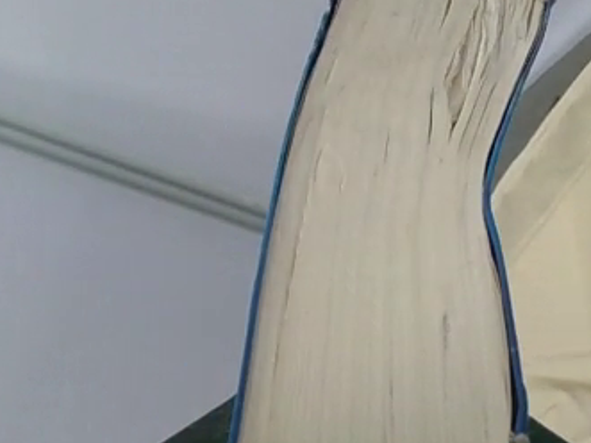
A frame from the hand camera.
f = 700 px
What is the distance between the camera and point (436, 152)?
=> ~8.3 centimetres
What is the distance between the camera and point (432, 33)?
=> ~8.9 centimetres
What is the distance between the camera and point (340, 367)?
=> ~7.4 centimetres
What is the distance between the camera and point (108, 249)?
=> ~91.4 centimetres
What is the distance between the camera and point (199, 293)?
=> ~93.5 centimetres
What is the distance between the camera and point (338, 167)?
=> ~8.2 centimetres
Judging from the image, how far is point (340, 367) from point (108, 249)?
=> ~87.3 centimetres
